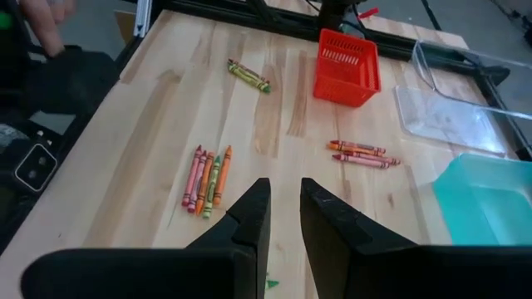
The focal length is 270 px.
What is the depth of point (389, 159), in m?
0.429
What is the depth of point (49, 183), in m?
0.317
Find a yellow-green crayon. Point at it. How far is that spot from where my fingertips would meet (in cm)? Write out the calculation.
Where the fingertips would meet: pixel (290, 192), depth ≈ 10.9 cm
Yellow-green crayon: pixel (237, 71), depth ≈ 48.7 cm
Forward = object depth − fingertip depth = 48.7 − 10.9 = 37.8 cm
Right of the fingertips ≈ -5.9 cm
Down from the fingertips ≈ -15.5 cm
Distance = √(forward² + right² + down²) = √(37.8² + (-5.9)² + (-15.5)²) = 41.3 cm
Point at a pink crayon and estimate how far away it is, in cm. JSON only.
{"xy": [198, 149], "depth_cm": 37.7}
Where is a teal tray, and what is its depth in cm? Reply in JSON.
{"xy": [483, 186], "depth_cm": 43.3}
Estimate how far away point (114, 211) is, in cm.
31.2
